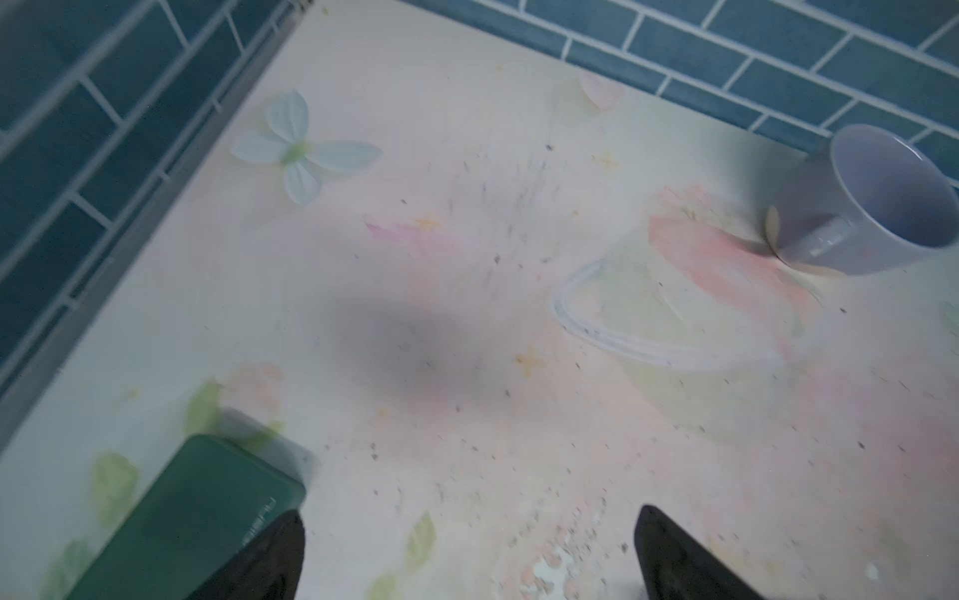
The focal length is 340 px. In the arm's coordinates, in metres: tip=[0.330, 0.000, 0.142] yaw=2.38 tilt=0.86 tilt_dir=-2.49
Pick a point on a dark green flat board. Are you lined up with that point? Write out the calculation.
Dark green flat board: at (198, 519)
Going straight down, the gripper lands at: (425, 493)
Error right in the image ≈ -0.120 m
Error up in the image ≈ -0.008 m
Image right, in the arm's axes = (cos(yaw), sin(yaw)) = (cos(2.38), sin(2.38)) = (-0.724, 0.690)
Image up, in the arm's axes = (-sin(yaw), cos(yaw)) = (-0.690, -0.724)
Move = error right × image right + error up × image up = -0.120 × (-0.724, 0.690) + (-0.008) × (-0.690, -0.724) = (0.092, -0.077) m
New position = tip + move = (0.330, 0.000) + (0.092, -0.077) = (0.422, -0.077) m
Distance to move = √(0.092² + (-0.077)²) = 0.120 m
Lined up (within 0.02 m)? 0.120 ≥ 0.02, so no
